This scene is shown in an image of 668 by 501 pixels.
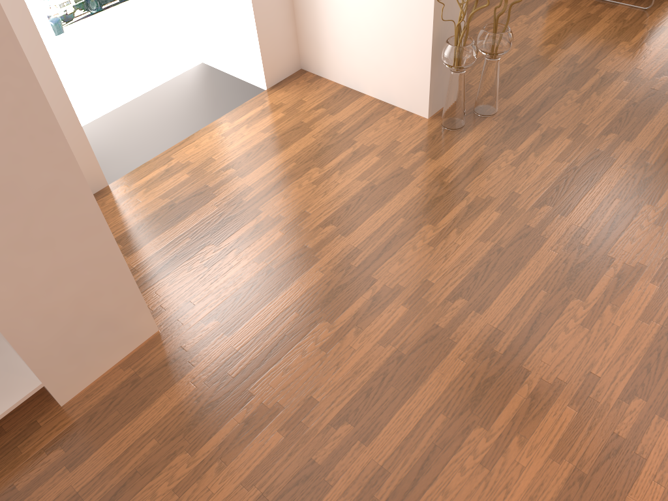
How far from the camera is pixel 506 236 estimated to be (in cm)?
290

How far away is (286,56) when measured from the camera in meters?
4.05

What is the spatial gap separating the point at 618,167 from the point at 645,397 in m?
1.45

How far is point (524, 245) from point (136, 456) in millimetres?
1982

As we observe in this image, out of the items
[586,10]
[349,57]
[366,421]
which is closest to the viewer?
[366,421]

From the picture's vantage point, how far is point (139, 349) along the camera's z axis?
2577 mm

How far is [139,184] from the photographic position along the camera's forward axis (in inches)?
134

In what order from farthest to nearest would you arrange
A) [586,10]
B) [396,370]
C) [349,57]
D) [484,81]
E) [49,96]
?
[586,10], [349,57], [484,81], [49,96], [396,370]

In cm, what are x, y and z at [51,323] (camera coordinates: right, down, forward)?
(-106, 27, 218)

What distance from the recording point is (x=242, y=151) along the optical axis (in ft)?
11.7

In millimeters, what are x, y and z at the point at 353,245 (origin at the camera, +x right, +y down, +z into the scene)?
(101, -25, 2928)

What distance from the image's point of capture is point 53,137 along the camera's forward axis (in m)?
1.86

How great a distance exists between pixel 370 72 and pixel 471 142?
0.84m

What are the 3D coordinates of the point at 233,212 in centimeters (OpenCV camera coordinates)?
(-55, -21, 317)

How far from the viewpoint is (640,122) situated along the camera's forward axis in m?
3.47

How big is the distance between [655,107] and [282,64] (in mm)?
2434

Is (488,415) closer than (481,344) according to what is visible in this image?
Yes

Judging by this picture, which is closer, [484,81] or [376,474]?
[376,474]

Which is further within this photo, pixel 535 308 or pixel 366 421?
pixel 535 308

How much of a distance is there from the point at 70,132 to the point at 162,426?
1711 mm

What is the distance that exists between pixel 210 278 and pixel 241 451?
928 mm

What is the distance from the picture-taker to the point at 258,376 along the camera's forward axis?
2.43 metres

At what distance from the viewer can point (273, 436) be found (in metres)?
2.24
